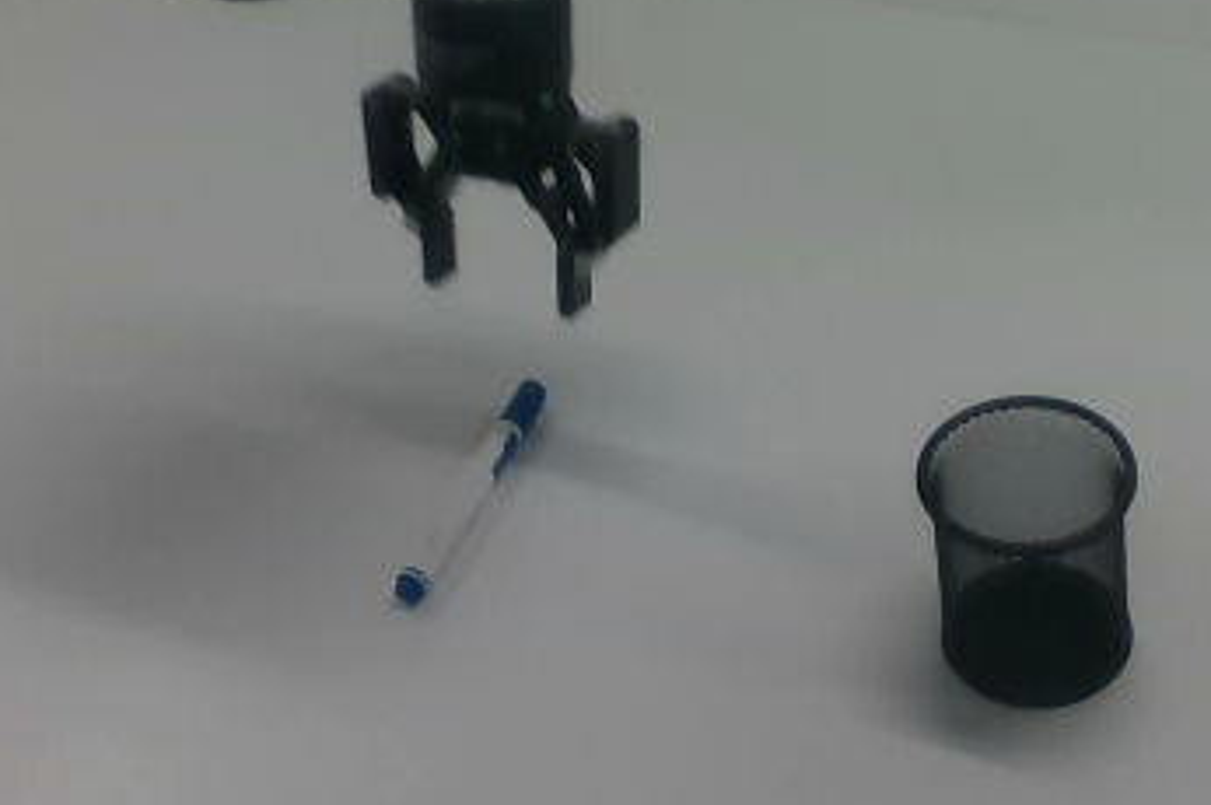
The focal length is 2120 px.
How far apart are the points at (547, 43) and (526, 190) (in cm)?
7.4
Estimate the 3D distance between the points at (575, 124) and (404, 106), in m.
0.095
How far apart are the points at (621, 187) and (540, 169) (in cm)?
4.0
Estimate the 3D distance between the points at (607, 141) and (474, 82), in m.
0.066
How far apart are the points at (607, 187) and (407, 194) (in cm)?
12.1
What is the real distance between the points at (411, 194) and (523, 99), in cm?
10.6
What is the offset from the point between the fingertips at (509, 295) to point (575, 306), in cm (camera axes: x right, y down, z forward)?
3.4, 0.2, -2.8
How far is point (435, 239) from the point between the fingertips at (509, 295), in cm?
4.5
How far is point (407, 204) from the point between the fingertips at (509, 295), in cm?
6.7
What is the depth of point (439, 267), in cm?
105.2
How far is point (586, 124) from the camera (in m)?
0.985
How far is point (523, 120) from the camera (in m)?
0.987
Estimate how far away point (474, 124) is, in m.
1.001
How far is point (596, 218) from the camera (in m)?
0.986
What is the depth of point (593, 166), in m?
0.976
